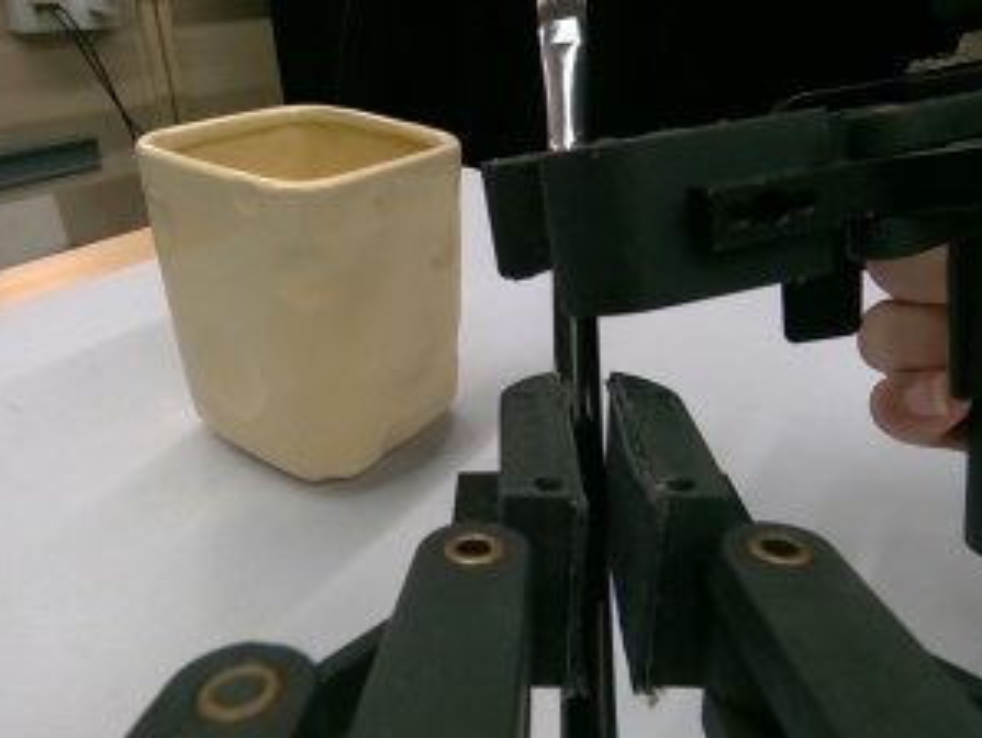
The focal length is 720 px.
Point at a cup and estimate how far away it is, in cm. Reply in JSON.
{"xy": [308, 281], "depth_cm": 20.3}
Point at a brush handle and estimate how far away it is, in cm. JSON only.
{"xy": [571, 337], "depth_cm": 9.6}
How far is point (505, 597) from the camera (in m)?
0.064
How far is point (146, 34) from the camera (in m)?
1.318
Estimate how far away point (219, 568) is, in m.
0.221
